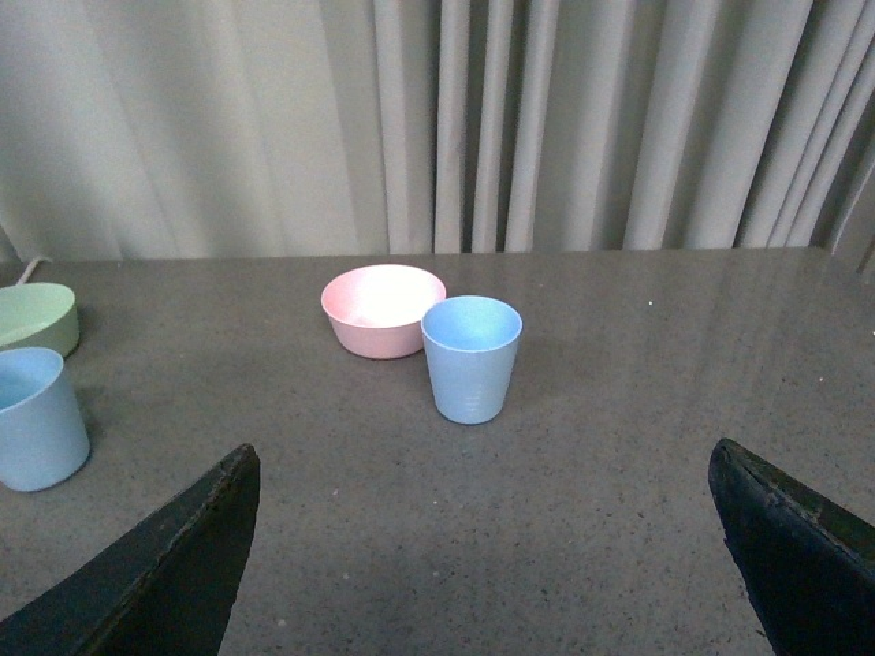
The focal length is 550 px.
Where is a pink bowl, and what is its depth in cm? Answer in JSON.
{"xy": [375, 306], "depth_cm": 57.6}
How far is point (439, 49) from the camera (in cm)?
57.6
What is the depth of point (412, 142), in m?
0.614
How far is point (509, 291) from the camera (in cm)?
62.4
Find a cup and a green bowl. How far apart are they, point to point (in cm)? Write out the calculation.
Cup: at (469, 331), depth ≈ 45.5 cm
Green bowl: at (37, 310), depth ≈ 55.5 cm
Difference in the image plane ≈ 43.9 cm
Depth difference = 55.5 - 45.5 = 10.0 cm
Straight-line distance = √(difference in the image plane² + depth difference²) = √(43.9² + 10.0²) = 45.0 cm
